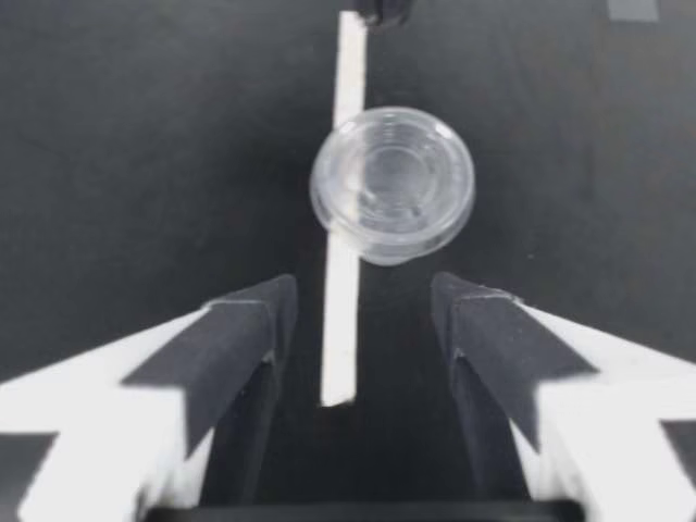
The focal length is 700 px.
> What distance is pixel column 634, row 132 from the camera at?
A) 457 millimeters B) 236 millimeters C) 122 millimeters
B
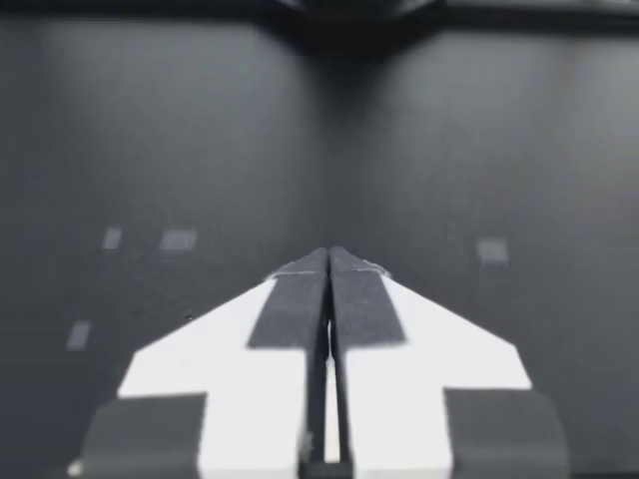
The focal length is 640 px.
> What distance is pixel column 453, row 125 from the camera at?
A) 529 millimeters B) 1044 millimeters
A
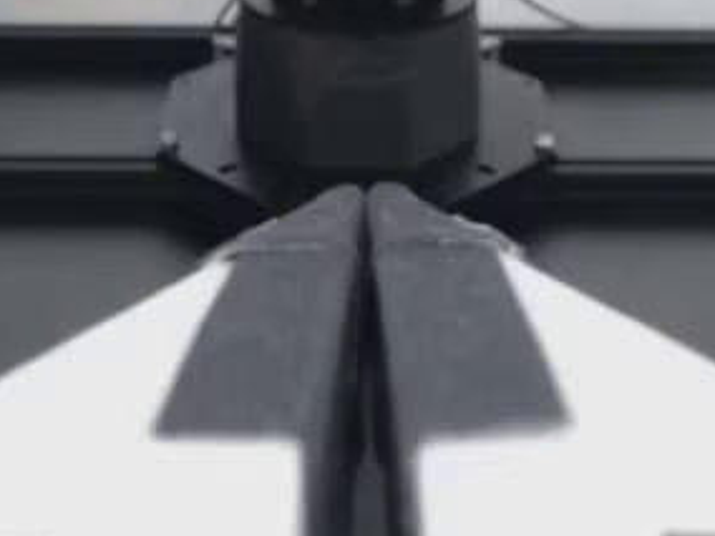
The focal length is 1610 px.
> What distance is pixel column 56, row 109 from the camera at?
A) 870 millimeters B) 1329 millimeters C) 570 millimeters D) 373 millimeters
A
